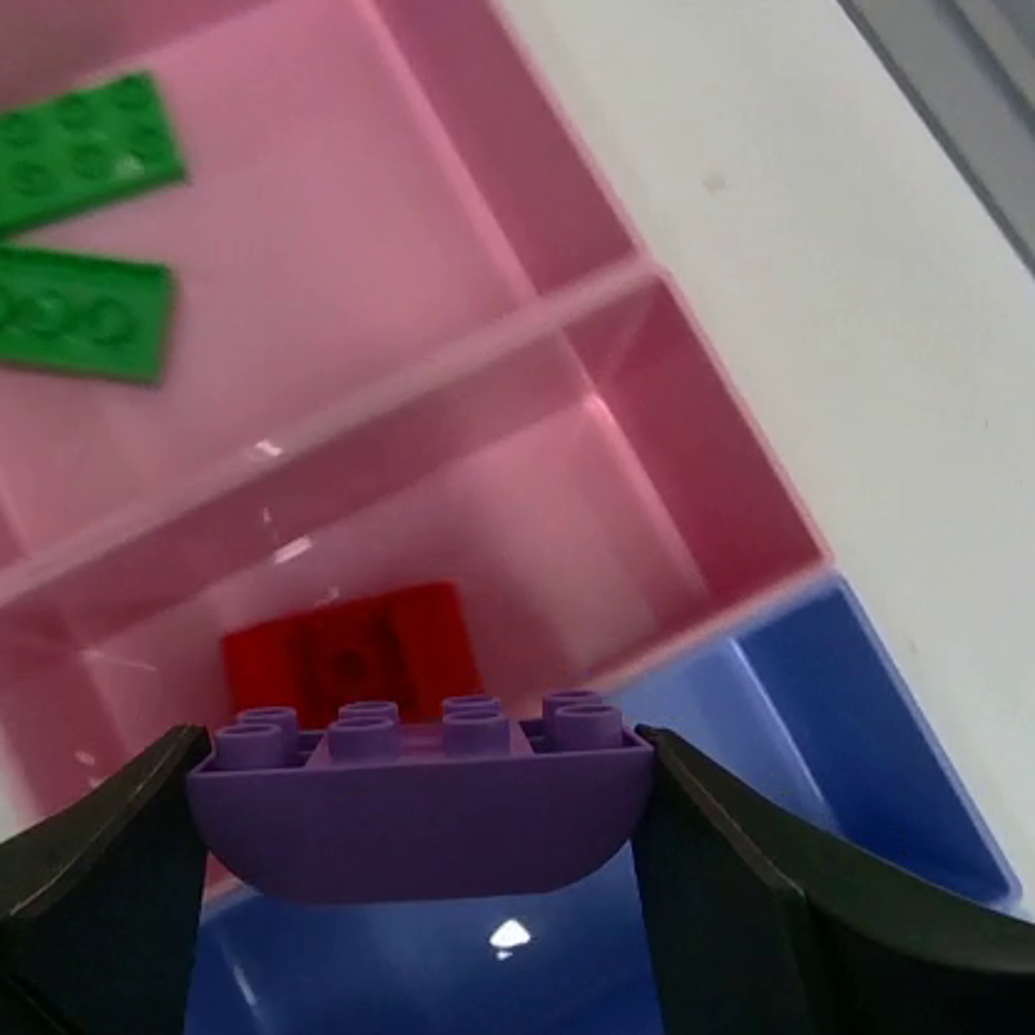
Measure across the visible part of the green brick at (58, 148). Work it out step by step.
Actual size: about 3.3 cm
Opposite edges: (44, 103), (79, 212)
Size in pixels = sqrt((79 - 44)^2 + (212 - 103)^2) = 114 px
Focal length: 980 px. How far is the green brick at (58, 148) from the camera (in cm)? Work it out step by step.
Depth = focal length * actual size / size in pixels = 980 * 3.3 / 114 = 28.4 cm
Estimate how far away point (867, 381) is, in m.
0.28
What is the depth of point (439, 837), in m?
0.13
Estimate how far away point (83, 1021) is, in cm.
8.7
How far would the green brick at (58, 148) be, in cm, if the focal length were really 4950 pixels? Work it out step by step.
Depth = focal length * actual size / size in pixels = 4950 * 3.3 / 114 = 143.3 cm
